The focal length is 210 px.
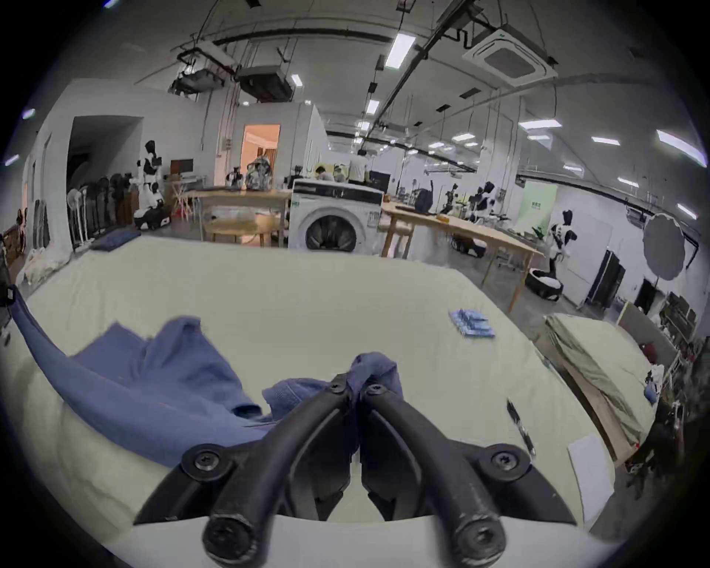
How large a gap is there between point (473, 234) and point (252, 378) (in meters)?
1.66

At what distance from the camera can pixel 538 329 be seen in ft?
5.92

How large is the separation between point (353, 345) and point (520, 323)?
236.4 centimetres

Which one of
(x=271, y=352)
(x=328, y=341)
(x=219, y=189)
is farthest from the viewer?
(x=219, y=189)

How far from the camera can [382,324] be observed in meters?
0.52

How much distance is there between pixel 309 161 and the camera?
19.501ft

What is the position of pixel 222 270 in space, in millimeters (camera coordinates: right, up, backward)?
(-446, 46, -619)

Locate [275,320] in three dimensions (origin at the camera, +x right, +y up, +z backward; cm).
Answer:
(-18.5, -8.5, -46.5)

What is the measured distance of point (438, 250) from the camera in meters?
4.09

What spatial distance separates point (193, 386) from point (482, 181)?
733.6cm

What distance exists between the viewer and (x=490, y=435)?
26.1cm

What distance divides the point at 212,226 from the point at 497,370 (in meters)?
2.06

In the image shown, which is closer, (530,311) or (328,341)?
(328,341)

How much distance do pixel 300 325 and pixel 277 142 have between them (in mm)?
6465

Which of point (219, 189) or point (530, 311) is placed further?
point (530, 311)

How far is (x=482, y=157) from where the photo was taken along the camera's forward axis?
16.673 ft

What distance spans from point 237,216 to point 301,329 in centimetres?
175.5

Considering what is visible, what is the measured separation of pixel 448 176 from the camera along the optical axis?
6754 mm

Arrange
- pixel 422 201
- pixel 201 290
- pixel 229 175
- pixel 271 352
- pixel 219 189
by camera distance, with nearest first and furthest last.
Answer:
1. pixel 271 352
2. pixel 201 290
3. pixel 219 189
4. pixel 422 201
5. pixel 229 175

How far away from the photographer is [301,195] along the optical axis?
1.25m

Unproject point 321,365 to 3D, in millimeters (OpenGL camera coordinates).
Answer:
(-63, -155, -376)

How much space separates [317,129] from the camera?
571.1 cm
